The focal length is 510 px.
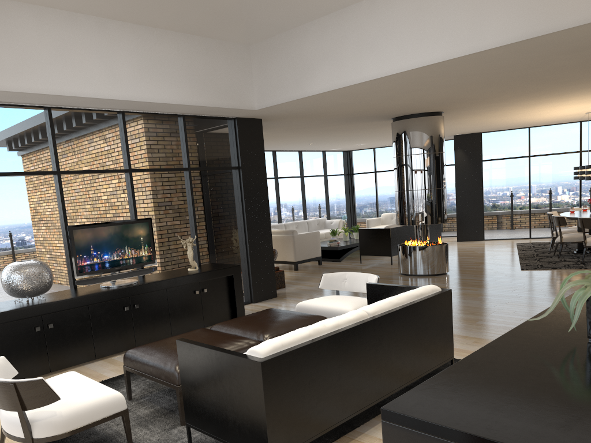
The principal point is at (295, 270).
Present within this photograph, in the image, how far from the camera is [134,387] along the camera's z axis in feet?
14.8

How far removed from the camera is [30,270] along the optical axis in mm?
4910

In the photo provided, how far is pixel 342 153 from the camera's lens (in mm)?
15272

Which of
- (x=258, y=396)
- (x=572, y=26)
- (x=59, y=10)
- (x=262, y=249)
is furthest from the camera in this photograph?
(x=262, y=249)

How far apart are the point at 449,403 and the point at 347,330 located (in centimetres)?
191

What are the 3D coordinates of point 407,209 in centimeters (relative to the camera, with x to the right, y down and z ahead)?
(193, -105, 876)

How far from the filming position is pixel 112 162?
241 inches

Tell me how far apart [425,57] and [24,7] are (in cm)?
384

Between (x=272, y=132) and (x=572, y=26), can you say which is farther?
(x=272, y=132)

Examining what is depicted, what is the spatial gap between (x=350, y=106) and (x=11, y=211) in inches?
177

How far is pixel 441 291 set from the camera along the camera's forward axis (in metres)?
4.01

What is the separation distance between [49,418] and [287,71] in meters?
4.89

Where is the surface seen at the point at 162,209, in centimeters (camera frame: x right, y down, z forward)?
(-173, -80, 663)

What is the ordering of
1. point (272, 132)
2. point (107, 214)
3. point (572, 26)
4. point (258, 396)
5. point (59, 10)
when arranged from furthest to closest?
point (272, 132)
point (107, 214)
point (59, 10)
point (572, 26)
point (258, 396)

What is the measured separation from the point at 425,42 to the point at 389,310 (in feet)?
9.72

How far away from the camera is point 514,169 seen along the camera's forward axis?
41.6ft

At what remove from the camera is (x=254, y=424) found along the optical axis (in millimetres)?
2761

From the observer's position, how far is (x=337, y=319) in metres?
3.19

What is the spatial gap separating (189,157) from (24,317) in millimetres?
3034

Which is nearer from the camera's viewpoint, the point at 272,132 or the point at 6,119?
the point at 6,119

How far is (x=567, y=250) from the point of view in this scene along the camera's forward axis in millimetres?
10358

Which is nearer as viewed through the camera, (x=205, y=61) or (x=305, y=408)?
(x=305, y=408)

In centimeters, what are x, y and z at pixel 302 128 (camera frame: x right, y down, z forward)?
(12, -255, 915)
